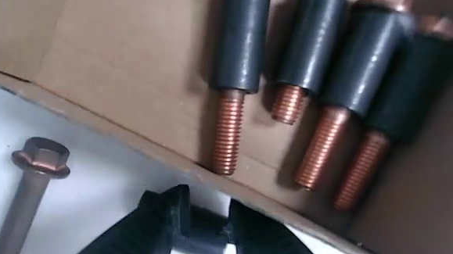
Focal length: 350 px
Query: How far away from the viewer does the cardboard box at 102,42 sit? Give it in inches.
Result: ~5.1 inches
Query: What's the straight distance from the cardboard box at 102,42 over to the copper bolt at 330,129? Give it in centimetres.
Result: ~8.7 centimetres
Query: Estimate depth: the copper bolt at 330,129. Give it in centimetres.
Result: ~12.1 centimetres
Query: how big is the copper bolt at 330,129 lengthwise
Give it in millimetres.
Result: ~30 millimetres
